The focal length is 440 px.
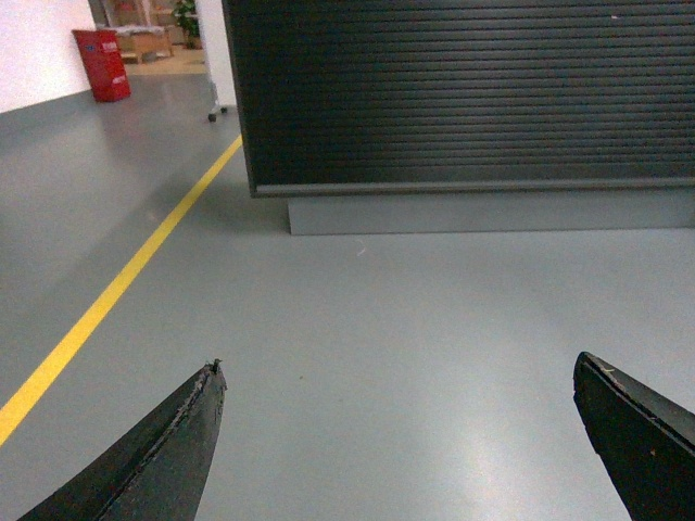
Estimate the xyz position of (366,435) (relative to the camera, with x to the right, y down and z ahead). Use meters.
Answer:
(0.019, 0.290, 0.766)

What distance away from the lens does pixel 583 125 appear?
1.17m

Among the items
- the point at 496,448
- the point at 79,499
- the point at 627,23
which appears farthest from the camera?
the point at 627,23

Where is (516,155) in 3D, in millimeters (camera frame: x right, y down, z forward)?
(447, -321, 1210)

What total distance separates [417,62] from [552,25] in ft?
1.09

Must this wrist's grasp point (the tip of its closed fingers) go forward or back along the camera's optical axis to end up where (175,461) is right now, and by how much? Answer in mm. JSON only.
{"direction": "back", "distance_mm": 22}

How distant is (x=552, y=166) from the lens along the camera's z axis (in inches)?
48.12

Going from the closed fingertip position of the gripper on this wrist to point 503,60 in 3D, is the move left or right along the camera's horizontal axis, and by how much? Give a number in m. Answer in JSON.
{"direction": "right", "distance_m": 0.363}

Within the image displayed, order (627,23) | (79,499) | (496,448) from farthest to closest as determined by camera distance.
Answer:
(627,23)
(496,448)
(79,499)

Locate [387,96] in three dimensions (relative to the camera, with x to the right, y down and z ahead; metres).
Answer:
(0.082, -0.456, 1.133)

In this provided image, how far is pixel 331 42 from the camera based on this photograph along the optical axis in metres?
1.08

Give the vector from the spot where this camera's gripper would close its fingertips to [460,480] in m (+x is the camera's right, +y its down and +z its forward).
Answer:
(0.159, 0.312, 0.593)

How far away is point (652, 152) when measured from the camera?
1.20 m

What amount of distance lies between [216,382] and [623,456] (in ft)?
0.28

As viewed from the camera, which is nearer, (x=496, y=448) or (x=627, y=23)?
(x=496, y=448)

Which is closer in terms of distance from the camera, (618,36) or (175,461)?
(175,461)

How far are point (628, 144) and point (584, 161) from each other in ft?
0.38

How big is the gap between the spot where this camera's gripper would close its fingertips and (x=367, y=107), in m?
1.14

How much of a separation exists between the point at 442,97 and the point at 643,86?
1.685 feet

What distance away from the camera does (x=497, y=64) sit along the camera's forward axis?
3.596 feet

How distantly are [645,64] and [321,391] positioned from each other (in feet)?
3.67

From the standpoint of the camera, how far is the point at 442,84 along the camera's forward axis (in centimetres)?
112.0

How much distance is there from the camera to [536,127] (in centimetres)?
117.0

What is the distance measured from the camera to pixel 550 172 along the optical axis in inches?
48.44

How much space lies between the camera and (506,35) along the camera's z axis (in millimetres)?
1065

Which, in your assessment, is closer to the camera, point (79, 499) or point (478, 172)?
point (79, 499)

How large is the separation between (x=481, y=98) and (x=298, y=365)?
820 millimetres
